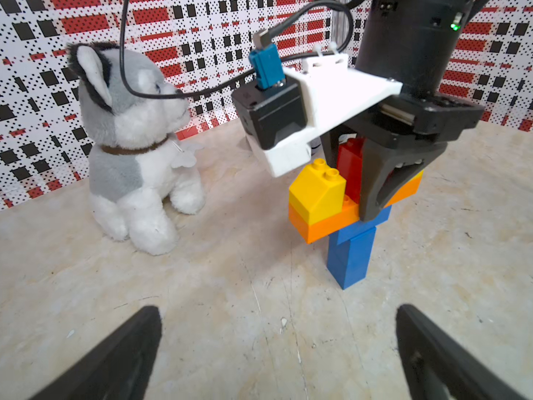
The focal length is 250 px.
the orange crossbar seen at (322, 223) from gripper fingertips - 10.5 centimeters.
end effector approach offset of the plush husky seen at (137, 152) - 21.5 centimeters.
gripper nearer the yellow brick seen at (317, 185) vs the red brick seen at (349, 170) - The yellow brick.
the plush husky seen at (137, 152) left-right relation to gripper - Left.
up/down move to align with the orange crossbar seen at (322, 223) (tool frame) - 2.9 centimeters down.
